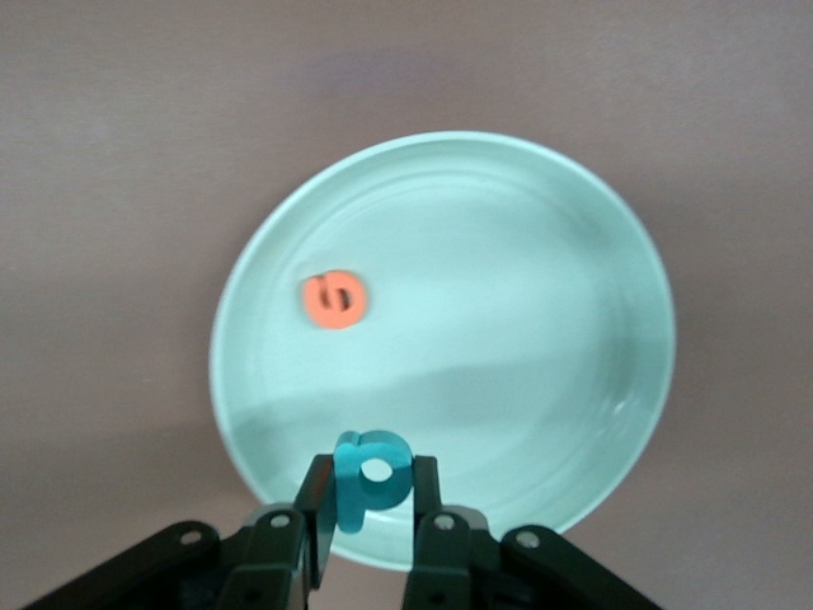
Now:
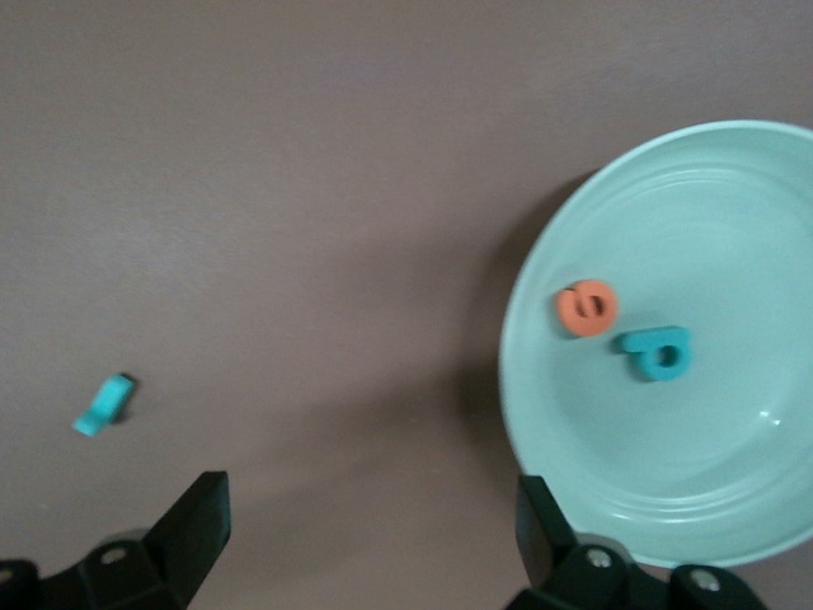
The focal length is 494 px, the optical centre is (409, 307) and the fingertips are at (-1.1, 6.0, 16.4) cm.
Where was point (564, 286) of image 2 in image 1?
[315, 273]
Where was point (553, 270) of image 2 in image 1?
[304, 254]
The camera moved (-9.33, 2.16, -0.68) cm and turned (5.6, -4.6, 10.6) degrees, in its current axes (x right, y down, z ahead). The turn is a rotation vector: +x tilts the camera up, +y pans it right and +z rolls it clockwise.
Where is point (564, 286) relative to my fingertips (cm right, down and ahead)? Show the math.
Match in image 1: (315, 273)
Lens distortion: small
Corrected for the turn = (315, 273) rotated by (-5.6, 4.6, -10.6) degrees = (355, 335)
Disparity in x = 355 - 564 = -209 px
Pixels from centre = 355 - 409 = -54 px
Depth = (focal length * move right - pixels from centre * move ahead) / disparity = (494 * (-9.33) - (-54) * (-0.68)) / (-209) = (-4609.02 - 36.72) / (-209) = -4645.74 / (-209) = 22.2 cm
Right of the camera = (x - centre x) * depth / focal length = (564 - 409) * 22.2 / 494 = 7.0 cm
Down from the camera = (y - centre y) * depth / focal length = (286 - 307) * 22.2 / 494 = -0.9 cm
From the fingertips = (right, down, depth) - fingertips = (7.0, -0.9, 22.2) - (-1.1, 6.0, 16.4) = (8.1, -6.9, 5.8) cm
Would closing now pinch that exact spot? no
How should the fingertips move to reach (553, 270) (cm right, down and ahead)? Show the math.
Match in image 1: (304, 254)
Lens distortion: small
Corrected for the turn = (304, 254) rotated by (-5.6, 4.6, -10.6) degrees = (342, 319)
Disparity in x = 342 - 553 = -211 px
Pixels from centre = 342 - 409 = -67 px
Depth = (focal length * move right - pixels from centre * move ahead) / disparity = (494 * (-9.33) - (-67) * (-0.68)) / (-211) = (-4609.02 - 45.56) / (-211) = -4654.58 / (-211) = 22.1 cm
Right of the camera = (x - centre x) * depth / focal length = (553 - 409) * 22.1 / 494 = 6.4 cm
Down from the camera = (y - centre y) * depth / focal length = (270 - 307) * 22.1 / 494 = -1.7 cm
From the fingertips = (right, down, depth) - fingertips = (6.4, -1.7, 22.1) - (-1.1, 6.0, 16.4) = (7.5, -7.7, 5.7) cm
Would closing now pinch that exact spot? no
